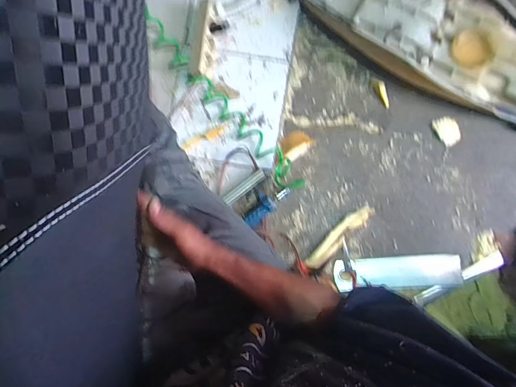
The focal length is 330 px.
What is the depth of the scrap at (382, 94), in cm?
86.2
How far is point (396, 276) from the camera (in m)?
0.808
